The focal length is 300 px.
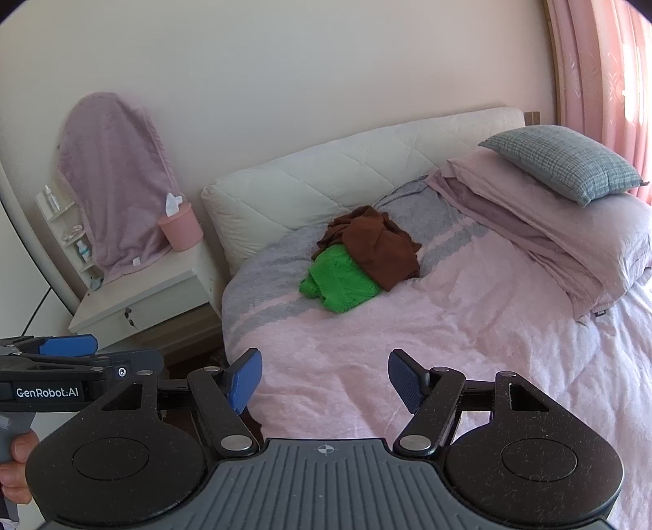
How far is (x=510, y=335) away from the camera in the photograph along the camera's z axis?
0.546 m

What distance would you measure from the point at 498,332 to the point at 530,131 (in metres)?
0.627

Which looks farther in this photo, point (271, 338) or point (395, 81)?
point (395, 81)

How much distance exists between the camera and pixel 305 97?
968 mm

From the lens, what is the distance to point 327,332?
68.0 centimetres

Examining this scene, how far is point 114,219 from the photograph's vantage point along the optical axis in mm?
915

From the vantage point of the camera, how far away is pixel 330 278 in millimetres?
763

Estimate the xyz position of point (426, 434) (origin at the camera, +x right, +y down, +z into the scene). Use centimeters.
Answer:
(2.2, 3.4, 6.0)

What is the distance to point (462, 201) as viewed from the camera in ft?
3.046

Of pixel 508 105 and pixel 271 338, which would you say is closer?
pixel 271 338

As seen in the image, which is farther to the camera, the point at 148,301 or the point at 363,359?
the point at 148,301

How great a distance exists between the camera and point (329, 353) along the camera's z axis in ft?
2.081

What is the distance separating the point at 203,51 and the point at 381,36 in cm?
67.8

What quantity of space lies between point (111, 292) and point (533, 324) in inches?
51.17

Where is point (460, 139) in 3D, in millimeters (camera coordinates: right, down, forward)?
(549, -595, 1084)

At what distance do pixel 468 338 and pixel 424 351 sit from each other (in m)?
0.098

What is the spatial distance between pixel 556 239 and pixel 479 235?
9.75 inches

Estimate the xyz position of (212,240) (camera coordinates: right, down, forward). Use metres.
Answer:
(-0.472, -0.169, 1.155)

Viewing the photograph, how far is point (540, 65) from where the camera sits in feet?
3.525

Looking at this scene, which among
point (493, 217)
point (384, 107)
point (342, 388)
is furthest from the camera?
point (384, 107)

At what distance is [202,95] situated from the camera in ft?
2.803

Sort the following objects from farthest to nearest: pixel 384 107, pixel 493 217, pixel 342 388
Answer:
pixel 384 107 > pixel 493 217 > pixel 342 388

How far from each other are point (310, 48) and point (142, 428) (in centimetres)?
120.2
